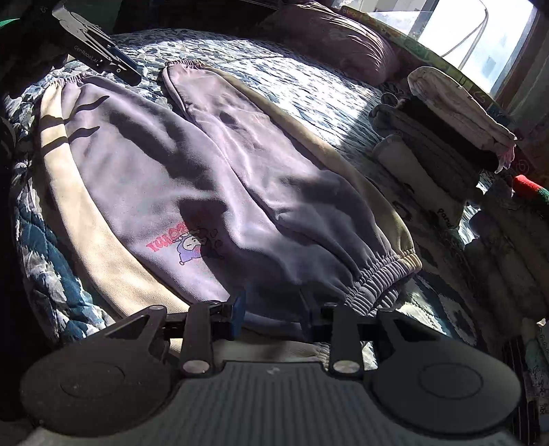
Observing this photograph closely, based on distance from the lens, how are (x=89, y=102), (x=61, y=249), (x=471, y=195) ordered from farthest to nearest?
(x=471, y=195) → (x=89, y=102) → (x=61, y=249)

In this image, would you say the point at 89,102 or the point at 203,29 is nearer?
the point at 89,102

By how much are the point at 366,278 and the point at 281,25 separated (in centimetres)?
141.1

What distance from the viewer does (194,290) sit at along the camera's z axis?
6.49 inches

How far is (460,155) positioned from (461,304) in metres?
0.247

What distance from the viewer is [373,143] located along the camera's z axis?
48.5 centimetres

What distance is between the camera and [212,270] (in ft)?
0.602

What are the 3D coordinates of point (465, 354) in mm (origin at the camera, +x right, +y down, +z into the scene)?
(54, 36, 50)

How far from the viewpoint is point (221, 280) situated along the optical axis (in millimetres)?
180

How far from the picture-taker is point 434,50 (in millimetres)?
1107

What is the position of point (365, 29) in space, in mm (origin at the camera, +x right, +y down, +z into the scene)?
(520, -1107, 1086)

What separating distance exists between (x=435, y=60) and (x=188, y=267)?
5.830ft

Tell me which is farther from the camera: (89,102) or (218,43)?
(218,43)

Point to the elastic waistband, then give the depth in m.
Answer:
[374,275], 0.209 m

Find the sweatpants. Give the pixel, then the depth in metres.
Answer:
[212,164], 0.229 metres

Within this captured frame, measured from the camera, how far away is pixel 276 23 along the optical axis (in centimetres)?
108.1

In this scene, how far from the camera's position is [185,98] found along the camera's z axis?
31.5 centimetres

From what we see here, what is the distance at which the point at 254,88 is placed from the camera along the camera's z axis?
1.479ft

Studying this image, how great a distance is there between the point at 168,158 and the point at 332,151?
0.685 ft
